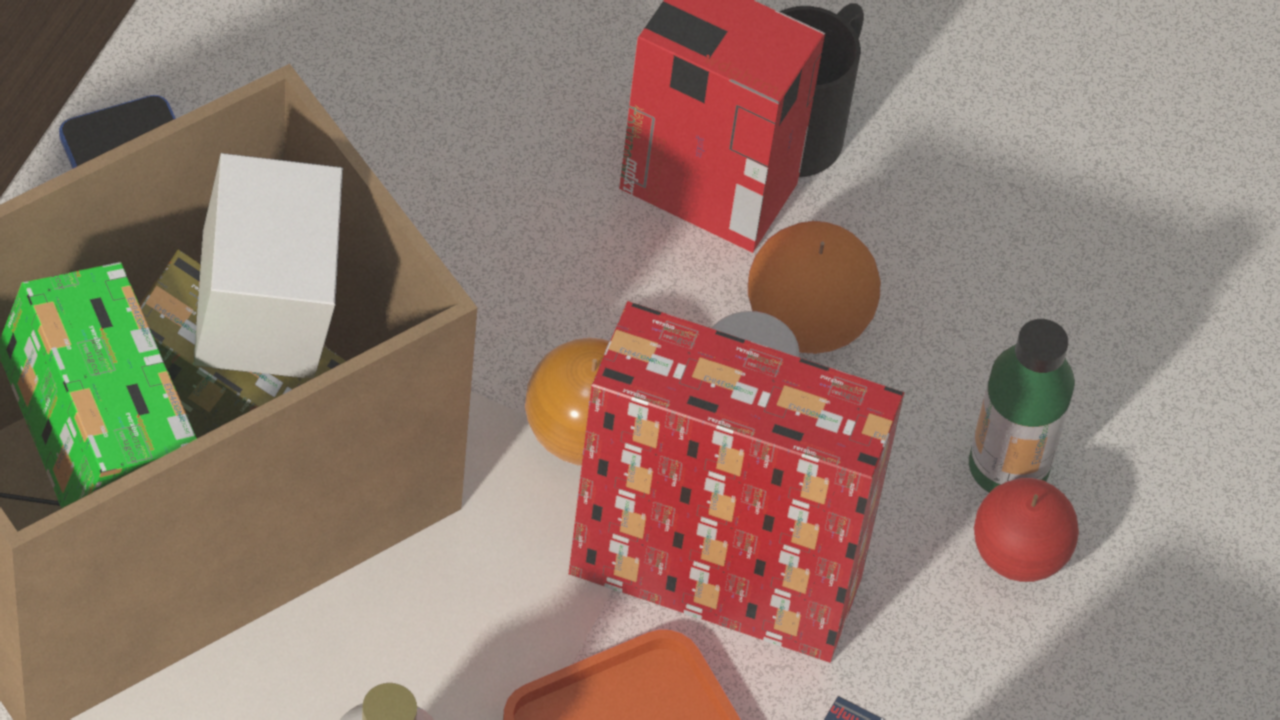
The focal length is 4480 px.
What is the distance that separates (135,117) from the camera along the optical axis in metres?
2.836

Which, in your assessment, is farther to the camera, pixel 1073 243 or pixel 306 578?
pixel 1073 243

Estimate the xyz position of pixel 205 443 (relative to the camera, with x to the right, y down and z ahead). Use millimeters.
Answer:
(-239, 46, 2459)

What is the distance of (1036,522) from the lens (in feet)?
8.743

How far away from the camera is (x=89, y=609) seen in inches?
99.17

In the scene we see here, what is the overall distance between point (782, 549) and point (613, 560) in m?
0.123

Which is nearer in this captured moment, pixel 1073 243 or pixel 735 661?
pixel 735 661

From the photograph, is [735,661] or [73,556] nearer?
[73,556]

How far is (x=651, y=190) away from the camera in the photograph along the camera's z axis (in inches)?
111.28

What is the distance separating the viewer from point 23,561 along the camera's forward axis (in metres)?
2.432

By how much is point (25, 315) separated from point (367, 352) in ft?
0.647

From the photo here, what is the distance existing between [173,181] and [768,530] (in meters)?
0.403

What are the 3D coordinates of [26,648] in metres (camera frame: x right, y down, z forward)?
(-0.344, 0.162, 2.509)

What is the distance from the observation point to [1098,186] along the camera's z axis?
2.873 meters

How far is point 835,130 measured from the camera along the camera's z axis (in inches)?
111.46

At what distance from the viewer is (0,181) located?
335.5 centimetres

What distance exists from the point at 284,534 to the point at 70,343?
0.179m
